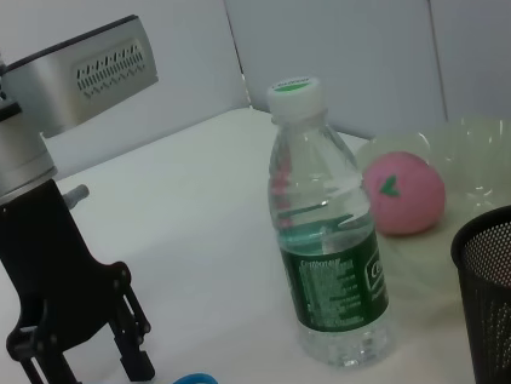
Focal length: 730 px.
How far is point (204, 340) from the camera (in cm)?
52.1
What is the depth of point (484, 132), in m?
0.61
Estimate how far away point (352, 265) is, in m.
0.43
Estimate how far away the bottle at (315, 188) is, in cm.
45.4
